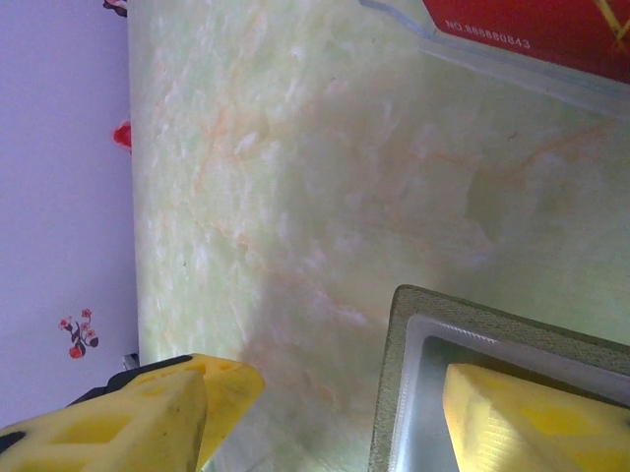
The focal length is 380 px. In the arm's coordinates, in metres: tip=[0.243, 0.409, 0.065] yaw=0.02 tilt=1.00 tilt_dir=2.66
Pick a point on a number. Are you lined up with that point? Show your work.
Number: at (501, 35)
Spot straight below the gripper: (397, 363)
Error right in the picture ≈ 0.024 m
Error up in the picture ≈ 0.087 m
Picture right, in the arm's axes = (cos(yaw), sin(yaw)) = (cos(0.02), sin(0.02)) = (1.000, 0.020)
Picture up, in the arm's axes = (-sin(yaw), cos(yaw)) = (-0.020, 1.000)
Move = error right × picture right + error up × picture up = 0.024 × (1.000, 0.020) + 0.087 × (-0.020, 1.000) = (0.022, 0.087) m
Goal = tip + move = (0.243, 0.409) + (0.022, 0.087) = (0.265, 0.496) m
Distance to move = √(0.022² + 0.087²) = 0.090 m
Lined up (within 0.02 m)? 0.090 ≥ 0.02, so no
